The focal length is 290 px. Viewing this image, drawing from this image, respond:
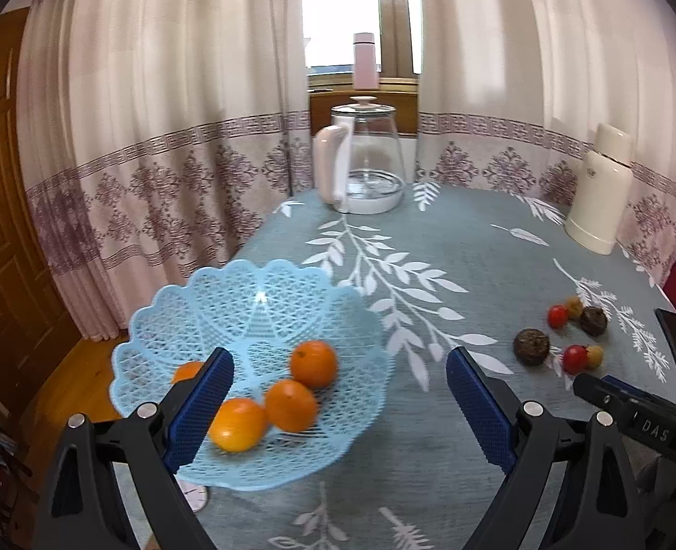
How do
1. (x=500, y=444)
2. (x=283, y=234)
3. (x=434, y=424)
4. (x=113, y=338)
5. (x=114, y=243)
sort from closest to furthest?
(x=500, y=444)
(x=434, y=424)
(x=283, y=234)
(x=114, y=243)
(x=113, y=338)

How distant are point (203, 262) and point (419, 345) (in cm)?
77.7

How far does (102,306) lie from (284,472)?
147.1 cm

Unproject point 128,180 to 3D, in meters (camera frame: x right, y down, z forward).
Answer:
(-0.701, -0.313, 0.724)

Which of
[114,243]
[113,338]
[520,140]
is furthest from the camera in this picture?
[113,338]

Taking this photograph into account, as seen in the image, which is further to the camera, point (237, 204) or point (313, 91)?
point (237, 204)

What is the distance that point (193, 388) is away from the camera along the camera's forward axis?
79 millimetres

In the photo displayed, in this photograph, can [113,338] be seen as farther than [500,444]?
Yes

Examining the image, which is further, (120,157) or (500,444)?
(120,157)

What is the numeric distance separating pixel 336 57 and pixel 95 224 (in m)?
1.059

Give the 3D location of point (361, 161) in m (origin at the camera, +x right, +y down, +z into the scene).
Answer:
(0.041, -0.199, 0.471)

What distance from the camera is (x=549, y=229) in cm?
43.7

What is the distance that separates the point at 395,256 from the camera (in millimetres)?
377

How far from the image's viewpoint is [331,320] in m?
0.258

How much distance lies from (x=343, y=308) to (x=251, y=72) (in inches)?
24.06

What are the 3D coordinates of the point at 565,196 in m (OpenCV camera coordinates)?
(0.615, -0.211, 0.565)

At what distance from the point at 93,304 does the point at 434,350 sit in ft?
4.953

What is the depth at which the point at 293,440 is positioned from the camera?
0.579 ft

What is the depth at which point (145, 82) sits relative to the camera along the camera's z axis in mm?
497

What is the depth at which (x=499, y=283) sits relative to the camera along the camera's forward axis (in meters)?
0.324

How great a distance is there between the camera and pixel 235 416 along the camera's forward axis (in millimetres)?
162

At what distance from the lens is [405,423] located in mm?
194
